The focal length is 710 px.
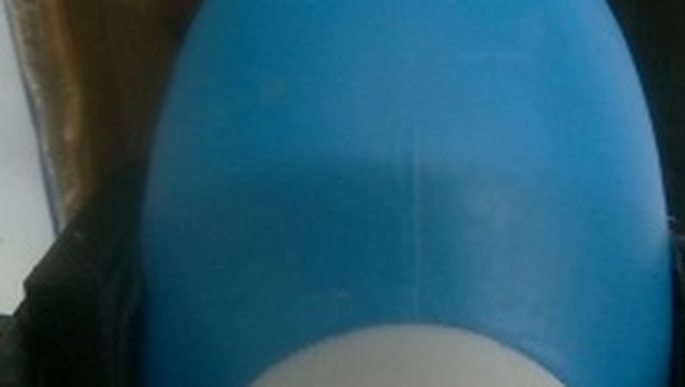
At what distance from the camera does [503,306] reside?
0.229ft

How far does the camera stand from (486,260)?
70 mm

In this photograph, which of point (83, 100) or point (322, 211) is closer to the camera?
point (322, 211)

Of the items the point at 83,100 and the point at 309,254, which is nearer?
the point at 309,254

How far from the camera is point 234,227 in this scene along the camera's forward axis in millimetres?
73

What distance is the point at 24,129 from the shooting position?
0.27 meters

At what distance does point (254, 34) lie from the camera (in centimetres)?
7.8

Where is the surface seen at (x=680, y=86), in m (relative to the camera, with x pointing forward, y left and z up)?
(0.089, -0.041, 0.013)

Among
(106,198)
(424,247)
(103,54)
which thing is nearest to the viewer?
(424,247)

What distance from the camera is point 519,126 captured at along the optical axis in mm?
74

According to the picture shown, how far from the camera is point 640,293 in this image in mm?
77

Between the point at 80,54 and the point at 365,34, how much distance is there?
2.02 inches

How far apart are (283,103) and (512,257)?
28 mm

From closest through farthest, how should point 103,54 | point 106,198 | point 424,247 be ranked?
point 424,247 < point 106,198 < point 103,54

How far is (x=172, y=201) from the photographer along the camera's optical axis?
0.252 feet

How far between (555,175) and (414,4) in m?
0.02

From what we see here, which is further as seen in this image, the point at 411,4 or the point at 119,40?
the point at 119,40

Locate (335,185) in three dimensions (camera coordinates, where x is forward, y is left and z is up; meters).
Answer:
(0.072, 0.001, 0.001)

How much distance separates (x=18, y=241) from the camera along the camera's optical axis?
292 mm

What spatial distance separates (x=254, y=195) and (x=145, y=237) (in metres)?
0.01

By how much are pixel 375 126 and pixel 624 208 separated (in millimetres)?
28

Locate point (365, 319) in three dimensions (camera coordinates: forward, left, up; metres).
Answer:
(0.069, -0.002, -0.012)
